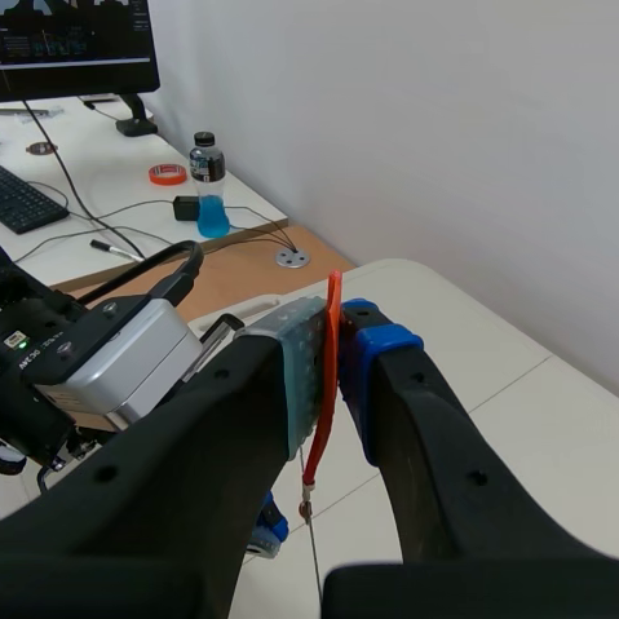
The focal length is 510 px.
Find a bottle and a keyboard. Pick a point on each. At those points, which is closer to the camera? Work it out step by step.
Bottle: at (208, 167), depth ≈ 100.8 cm
Keyboard: at (4, 194), depth ≈ 112.5 cm
Compare the depths: 100.8 < 112.5
Answer: bottle
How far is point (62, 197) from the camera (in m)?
1.173
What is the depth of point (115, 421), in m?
0.166
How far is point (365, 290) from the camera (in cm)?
67.1
